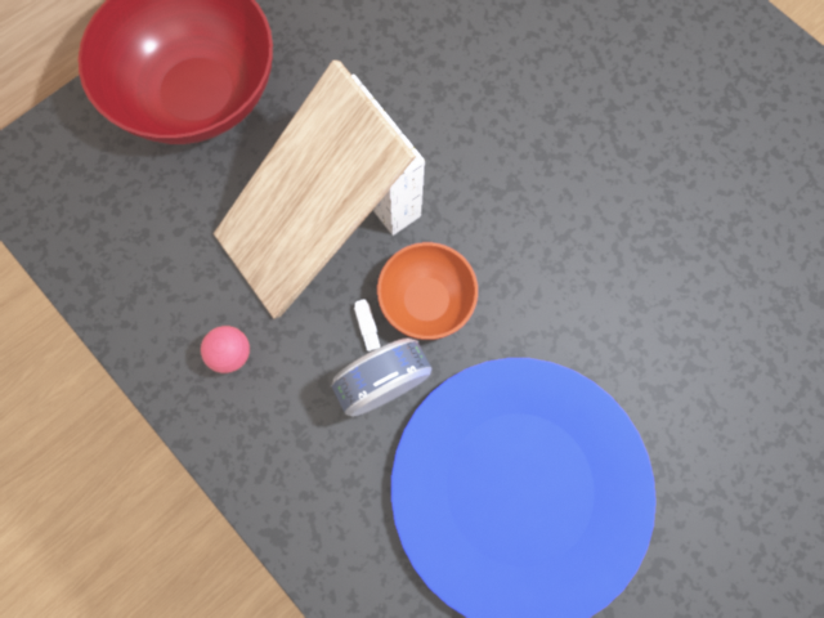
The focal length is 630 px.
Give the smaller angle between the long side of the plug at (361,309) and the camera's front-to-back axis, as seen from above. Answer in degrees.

19°.

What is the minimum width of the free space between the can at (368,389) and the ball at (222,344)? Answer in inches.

3 inches.

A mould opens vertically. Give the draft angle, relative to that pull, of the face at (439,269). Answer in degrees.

51°.

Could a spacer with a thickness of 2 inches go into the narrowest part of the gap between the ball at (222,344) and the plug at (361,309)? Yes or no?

Yes.

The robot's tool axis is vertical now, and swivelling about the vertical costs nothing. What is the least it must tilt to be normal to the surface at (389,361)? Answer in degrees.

14°.

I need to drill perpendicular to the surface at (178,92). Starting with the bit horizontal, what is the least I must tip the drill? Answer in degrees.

90°.

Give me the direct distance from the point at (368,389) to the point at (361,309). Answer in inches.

4 inches.

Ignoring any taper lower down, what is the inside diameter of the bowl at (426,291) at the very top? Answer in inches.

3 inches.

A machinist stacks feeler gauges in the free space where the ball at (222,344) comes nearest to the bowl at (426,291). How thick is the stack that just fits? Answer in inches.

5 inches.

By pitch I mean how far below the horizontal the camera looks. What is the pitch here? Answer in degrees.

76°.

